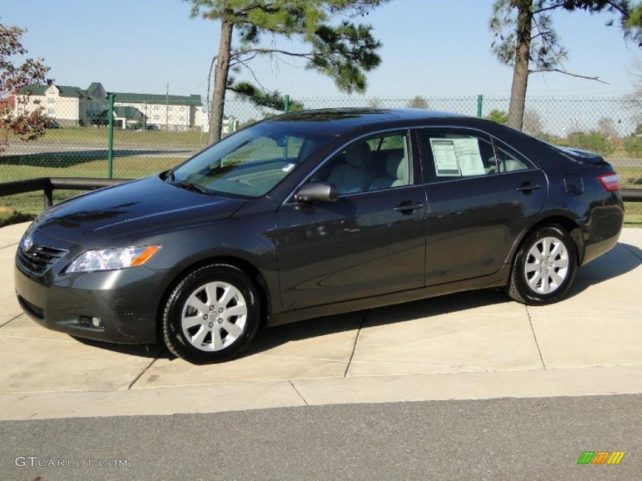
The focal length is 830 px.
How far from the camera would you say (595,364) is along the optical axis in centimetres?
572

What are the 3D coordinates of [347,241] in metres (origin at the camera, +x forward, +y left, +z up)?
(5.94, -0.19, -0.01)

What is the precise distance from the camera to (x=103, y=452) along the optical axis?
4258mm

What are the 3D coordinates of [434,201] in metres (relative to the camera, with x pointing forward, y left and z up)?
(6.32, -0.86, 0.29)

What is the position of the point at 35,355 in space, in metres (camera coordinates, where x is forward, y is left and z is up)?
(5.76, 1.97, -0.79)

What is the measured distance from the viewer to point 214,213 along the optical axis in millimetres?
5617

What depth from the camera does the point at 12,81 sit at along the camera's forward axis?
15.0 metres

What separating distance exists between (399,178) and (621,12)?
11160 millimetres

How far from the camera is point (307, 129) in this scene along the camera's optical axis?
6.48 meters

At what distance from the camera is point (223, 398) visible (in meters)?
5.03

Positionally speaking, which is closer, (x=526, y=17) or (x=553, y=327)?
(x=553, y=327)

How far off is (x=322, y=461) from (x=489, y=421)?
3.53 feet

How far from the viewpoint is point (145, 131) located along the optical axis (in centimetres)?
1842

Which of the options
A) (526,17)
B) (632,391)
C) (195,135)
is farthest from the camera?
(195,135)

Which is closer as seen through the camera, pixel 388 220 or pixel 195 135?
pixel 388 220

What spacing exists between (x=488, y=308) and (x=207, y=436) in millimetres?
3330

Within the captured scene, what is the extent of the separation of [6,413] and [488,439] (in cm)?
271

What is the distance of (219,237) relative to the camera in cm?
549

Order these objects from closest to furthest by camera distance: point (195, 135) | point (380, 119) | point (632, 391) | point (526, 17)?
point (632, 391) < point (380, 119) < point (526, 17) < point (195, 135)

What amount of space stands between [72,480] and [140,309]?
1.53m

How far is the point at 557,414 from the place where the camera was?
4.82 metres

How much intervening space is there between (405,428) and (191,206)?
7.12 ft

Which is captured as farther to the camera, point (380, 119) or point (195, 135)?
point (195, 135)
